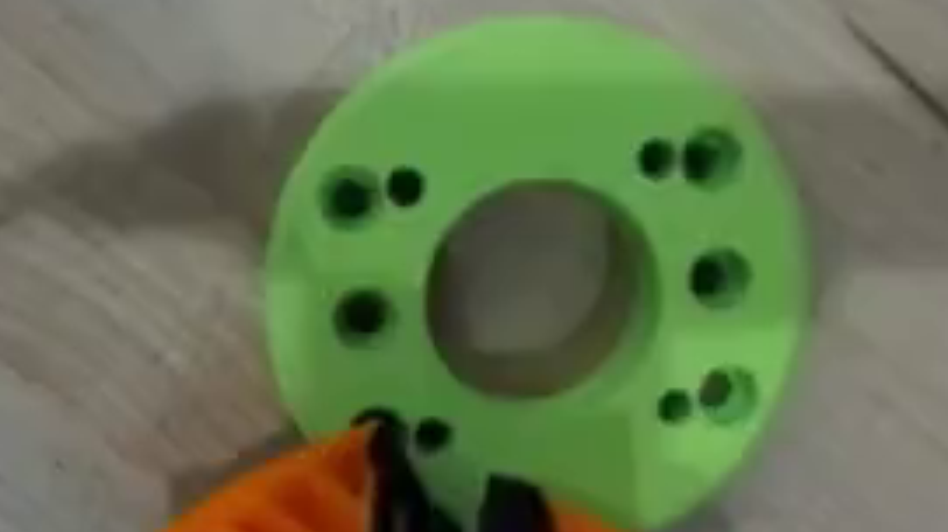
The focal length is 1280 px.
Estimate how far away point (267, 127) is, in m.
0.21
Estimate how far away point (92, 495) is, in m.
0.22
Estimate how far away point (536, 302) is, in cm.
22.0
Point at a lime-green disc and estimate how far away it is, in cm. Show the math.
Location: (533, 96)
Edge pixels: (267, 273), (809, 273)
Span in the image = 809 − 267 = 542 px
Actual span ≈ 9.0 cm
Distance = focal length × actual span ÷ span in the image = 1280 × 9.0 ÷ 542 = 21.3 cm
